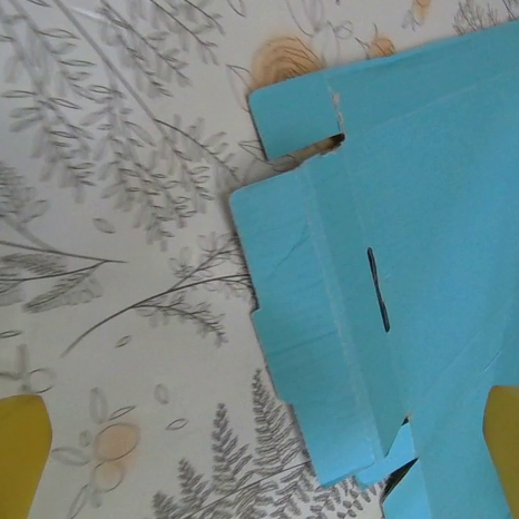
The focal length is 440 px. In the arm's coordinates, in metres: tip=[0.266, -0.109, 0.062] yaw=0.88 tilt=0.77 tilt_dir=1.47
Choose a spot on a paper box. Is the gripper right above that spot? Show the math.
Paper box: pixel (430, 241)
Spot straight below the gripper: (161, 358)
Error right in the image ≈ 0.139 m
Error up in the image ≈ 0.032 m
Image right, in the arm's axes = (cos(yaw), sin(yaw)) = (cos(0.88), sin(0.88)) = (0.637, 0.771)
Image up, in the arm's axes = (-sin(yaw), cos(yaw)) = (-0.771, 0.637)
Move = error right · image right + error up · image up = 0.139 · (0.637, 0.771) + 0.032 · (-0.771, 0.637) = (0.064, 0.128) m
Goal = tip + move = (0.266, -0.109) + (0.064, 0.128) = (0.330, 0.019) m
Length of the move = √(0.064² + 0.128²) = 0.143 m
Lined up (within 0.02 m)? 0.143 ≥ 0.02, so no
